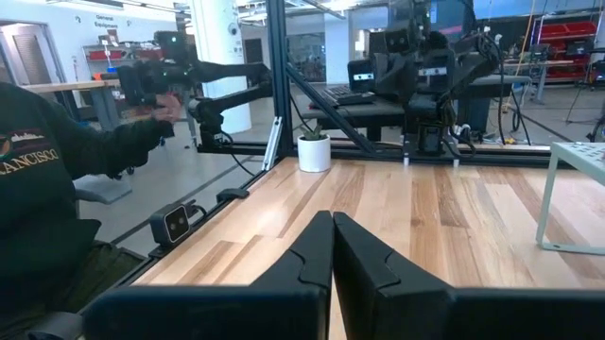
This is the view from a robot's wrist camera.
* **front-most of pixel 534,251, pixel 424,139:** pixel 534,251
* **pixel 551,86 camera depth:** 4.307 meters
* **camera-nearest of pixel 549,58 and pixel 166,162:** pixel 166,162
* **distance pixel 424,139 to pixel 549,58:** 4.894 meters
